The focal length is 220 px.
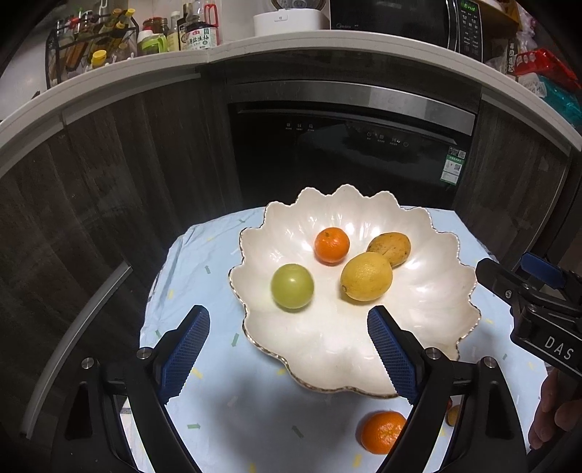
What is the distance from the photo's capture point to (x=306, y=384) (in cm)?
13.6

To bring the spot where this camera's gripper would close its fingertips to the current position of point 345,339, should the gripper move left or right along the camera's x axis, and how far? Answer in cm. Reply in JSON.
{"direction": "right", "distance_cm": 6.1}

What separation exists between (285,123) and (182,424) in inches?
22.80

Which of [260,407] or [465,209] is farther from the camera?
[465,209]

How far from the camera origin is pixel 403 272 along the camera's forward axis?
0.280 meters

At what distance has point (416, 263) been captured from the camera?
0.280 m

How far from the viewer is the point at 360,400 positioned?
176 mm

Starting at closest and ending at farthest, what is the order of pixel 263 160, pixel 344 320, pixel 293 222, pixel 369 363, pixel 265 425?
1. pixel 265 425
2. pixel 369 363
3. pixel 344 320
4. pixel 293 222
5. pixel 263 160

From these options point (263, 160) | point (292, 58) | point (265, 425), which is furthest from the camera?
point (263, 160)

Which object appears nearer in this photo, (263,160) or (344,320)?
(344,320)

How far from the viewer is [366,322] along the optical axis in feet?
0.768

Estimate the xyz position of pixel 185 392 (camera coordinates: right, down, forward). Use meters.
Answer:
(-0.108, 0.152, 0.179)

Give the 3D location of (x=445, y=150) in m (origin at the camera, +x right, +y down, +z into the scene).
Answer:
(0.333, -0.207, 0.355)

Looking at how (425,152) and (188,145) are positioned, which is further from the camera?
(188,145)

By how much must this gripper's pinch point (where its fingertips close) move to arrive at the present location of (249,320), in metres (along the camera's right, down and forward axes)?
(-0.034, 0.029, 0.056)

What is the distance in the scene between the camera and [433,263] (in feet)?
0.858

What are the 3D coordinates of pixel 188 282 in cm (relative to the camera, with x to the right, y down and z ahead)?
(-13.7, 4.8, 28.3)

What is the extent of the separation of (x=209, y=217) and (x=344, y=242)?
1.576 feet

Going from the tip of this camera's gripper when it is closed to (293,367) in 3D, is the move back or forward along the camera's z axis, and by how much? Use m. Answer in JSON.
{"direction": "forward", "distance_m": 0.028}

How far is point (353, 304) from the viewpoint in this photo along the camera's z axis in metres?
0.252

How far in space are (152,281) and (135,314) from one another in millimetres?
99

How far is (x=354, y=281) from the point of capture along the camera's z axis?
228 millimetres

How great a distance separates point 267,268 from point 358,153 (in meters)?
0.357

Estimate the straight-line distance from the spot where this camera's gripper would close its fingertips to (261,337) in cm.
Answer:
6.9

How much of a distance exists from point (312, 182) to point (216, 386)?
504 mm

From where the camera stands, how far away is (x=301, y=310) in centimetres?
24.8

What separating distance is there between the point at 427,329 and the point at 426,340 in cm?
1.8
